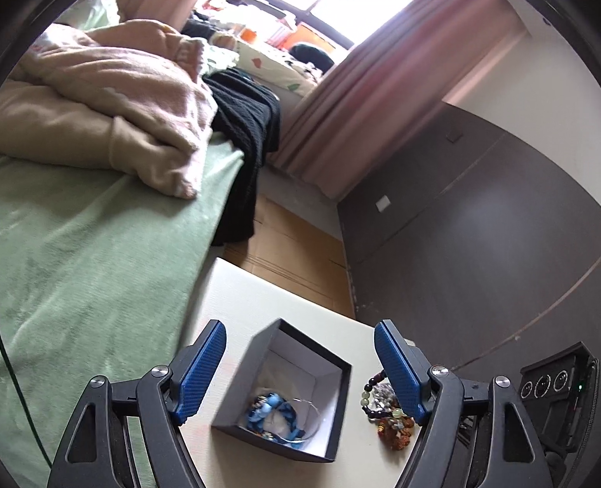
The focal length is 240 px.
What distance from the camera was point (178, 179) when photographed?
0.961 feet

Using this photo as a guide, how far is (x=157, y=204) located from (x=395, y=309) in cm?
94.8

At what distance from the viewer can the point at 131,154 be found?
9.19 inches

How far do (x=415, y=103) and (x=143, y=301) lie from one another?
1652mm

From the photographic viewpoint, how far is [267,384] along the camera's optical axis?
22.0 centimetres

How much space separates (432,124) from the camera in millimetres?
1234

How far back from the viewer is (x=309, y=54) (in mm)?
1245

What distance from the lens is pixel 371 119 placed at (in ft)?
4.317

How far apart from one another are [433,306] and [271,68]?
5.110 ft

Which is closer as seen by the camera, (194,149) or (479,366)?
(194,149)

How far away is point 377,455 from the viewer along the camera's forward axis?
0.727 ft

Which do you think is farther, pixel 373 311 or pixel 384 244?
pixel 384 244

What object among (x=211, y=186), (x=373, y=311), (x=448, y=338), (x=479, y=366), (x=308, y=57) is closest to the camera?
(x=211, y=186)

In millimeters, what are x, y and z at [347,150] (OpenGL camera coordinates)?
(307, 619, -1467)

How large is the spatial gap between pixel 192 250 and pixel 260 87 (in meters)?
1.032

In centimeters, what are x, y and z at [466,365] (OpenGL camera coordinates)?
(53.5, -37.7, -55.5)

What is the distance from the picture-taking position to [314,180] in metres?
1.642

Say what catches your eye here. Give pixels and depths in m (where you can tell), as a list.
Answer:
- black box (338, 412): 0.191 m
- clear bangle (307, 422)
- black cloth (250, 125): 0.564 m
- green cover (83, 261)
- white table (258, 296): 0.293 m
- blue bracelet (270, 408)
